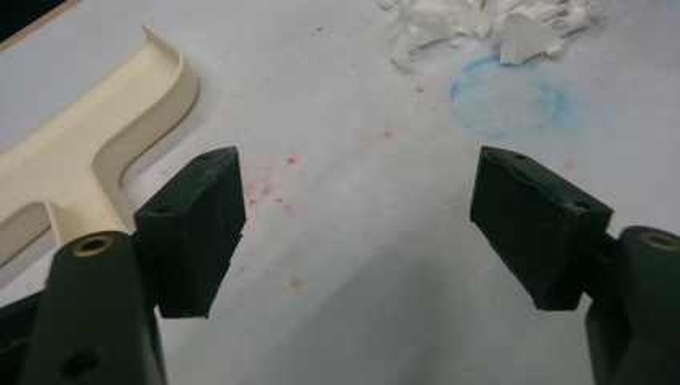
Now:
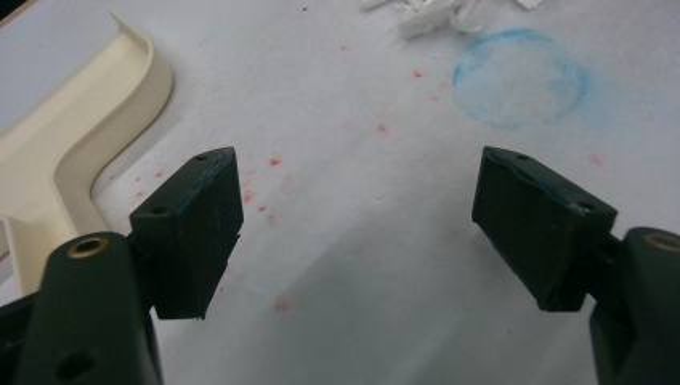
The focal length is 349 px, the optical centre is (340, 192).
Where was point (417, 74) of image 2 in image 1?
[419, 89]
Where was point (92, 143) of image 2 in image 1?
[125, 138]
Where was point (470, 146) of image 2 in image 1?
[464, 151]
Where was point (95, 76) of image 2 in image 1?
[123, 80]
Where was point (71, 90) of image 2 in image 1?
[100, 92]
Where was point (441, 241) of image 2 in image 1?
[438, 229]
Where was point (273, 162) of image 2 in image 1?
[290, 161]
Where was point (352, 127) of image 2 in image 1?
[361, 132]
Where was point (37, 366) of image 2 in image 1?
on the gripper
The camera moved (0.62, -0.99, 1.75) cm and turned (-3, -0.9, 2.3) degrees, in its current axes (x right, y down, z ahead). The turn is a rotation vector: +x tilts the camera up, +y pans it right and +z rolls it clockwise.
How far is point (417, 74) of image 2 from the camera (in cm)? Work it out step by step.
In image 1: (419, 89)
Lens distortion: small
With the camera's turn undone = (419, 89) rotated by (3, 0.9, -2.3) degrees = (422, 65)
Parallax in y = 65 - 74 = -9 px, too small to triangulate
Estimated depth ≈ 14.3 cm
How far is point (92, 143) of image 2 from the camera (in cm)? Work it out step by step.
In image 1: (125, 138)
Lens distortion: small
With the camera's turn undone = (125, 138) rotated by (3, 0.9, -2.3) degrees = (128, 128)
Parallax in x = 128 - 92 = 36 px
Pixels from centre = 128 - 340 = -212 px
Depth = (focal length * move right - pixels from centre * move ahead) / parallax = (349 * 0.62 - (-212) * 1.75) / 36 = (216.38 - (-371)) / 36 = 587.38 / 36 = 16.3 cm
